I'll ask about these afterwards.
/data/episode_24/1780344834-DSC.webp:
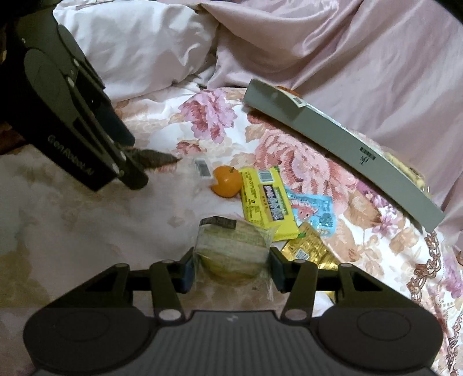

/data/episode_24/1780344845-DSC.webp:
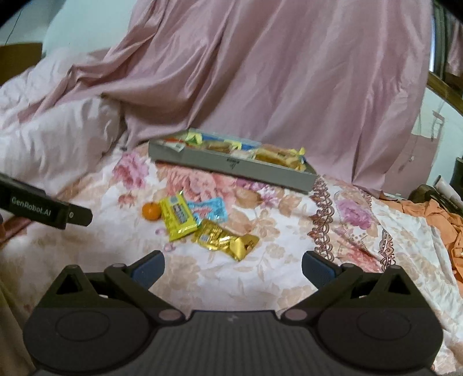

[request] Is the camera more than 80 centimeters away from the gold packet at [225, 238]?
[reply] No
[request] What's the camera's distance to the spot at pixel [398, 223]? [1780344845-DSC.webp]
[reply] Approximately 47.0 centimeters
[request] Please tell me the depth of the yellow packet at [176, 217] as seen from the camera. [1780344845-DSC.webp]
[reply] Approximately 36.3 centimeters
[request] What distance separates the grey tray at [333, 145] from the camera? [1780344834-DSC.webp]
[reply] Approximately 24.4 centimeters
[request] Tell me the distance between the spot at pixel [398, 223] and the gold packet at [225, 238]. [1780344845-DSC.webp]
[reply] Approximately 49.7 centimeters
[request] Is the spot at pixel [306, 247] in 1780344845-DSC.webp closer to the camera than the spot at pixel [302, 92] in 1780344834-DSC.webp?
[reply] Yes
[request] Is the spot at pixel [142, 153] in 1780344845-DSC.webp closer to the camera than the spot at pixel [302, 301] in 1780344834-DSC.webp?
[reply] No
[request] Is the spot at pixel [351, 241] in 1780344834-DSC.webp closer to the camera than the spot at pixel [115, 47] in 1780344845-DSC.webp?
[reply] Yes
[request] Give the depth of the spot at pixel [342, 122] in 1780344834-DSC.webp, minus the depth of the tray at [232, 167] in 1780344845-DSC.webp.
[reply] 8.0 centimeters
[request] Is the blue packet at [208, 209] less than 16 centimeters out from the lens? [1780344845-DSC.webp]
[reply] No
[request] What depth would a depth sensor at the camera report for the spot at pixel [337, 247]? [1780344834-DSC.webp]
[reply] Approximately 23.3 centimeters
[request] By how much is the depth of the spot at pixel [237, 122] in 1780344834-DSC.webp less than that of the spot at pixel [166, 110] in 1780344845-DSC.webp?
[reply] 24.4 centimeters
